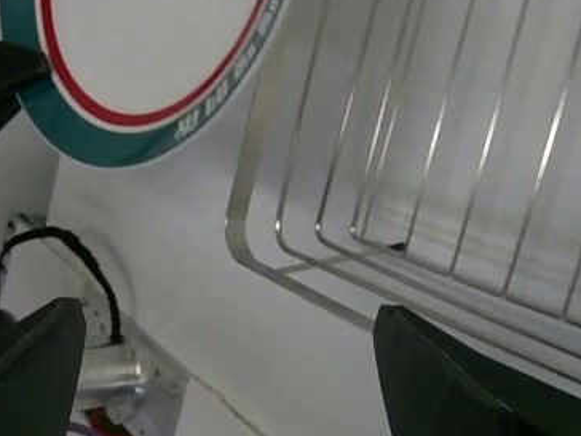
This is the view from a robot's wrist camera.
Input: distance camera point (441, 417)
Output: about 105 mm
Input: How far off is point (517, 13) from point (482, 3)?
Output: about 23 mm
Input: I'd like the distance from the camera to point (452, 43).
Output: about 373 mm
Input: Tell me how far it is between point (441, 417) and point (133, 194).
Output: about 531 mm
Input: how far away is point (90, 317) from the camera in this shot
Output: about 612 mm
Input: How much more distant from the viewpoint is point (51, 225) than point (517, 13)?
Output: about 381 mm
